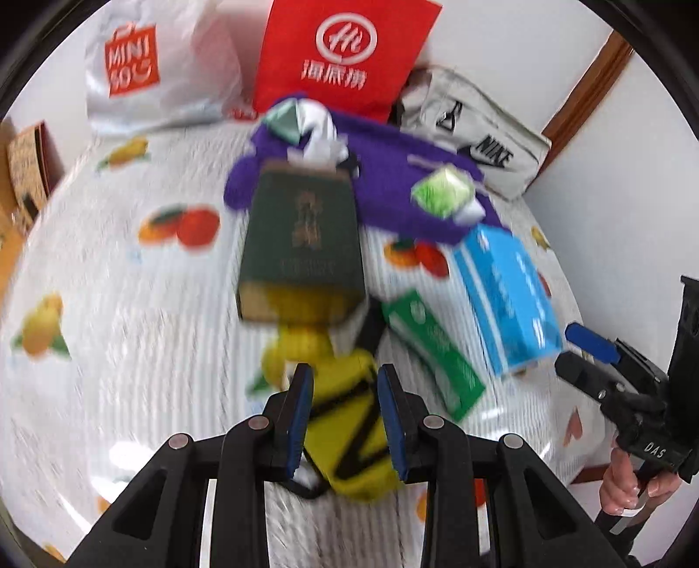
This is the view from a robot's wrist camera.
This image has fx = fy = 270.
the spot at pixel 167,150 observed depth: 241 mm.
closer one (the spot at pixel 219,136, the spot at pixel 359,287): The spot at pixel 359,287.
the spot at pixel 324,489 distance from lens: 153 mm.
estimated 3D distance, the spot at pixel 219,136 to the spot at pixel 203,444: 359 mm.
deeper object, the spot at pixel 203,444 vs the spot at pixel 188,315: The spot at pixel 188,315.
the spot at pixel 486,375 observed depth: 240 mm.
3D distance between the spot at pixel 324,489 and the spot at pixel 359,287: 140 mm.
